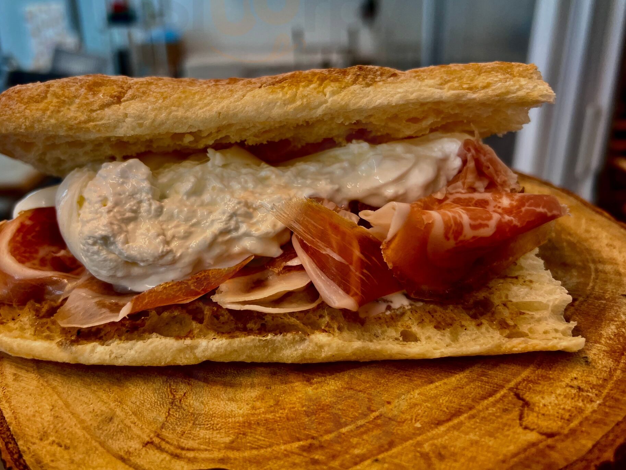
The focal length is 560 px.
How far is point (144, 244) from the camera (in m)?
0.17
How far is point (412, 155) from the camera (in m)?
0.19
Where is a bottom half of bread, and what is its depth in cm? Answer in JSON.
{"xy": [293, 334], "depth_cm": 17.3}
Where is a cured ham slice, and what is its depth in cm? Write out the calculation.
Position in the image: (122, 305)
Endpoints: (54, 316), (251, 258)
Size in pixels = √((251 − 54)² + (316 − 258)²) = 205 px
True size ≈ 6.5 cm
Distance from the camera = focal length × true size ÷ size in pixels = 560 × 6.5 ÷ 205 = 17.8 cm
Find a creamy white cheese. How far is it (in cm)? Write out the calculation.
Position in the image: (226, 202)
Endpoints: (19, 206), (458, 157)
Size in pixels = √((458 − 19)² + (206 − 157)²) = 442 px
True size ≈ 14.6 cm
Distance from the camera = focal length × true size ÷ size in pixels = 560 × 14.6 ÷ 442 = 18.5 cm
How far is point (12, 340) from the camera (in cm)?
17.3
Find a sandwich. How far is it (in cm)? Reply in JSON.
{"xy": [271, 220], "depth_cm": 18.1}
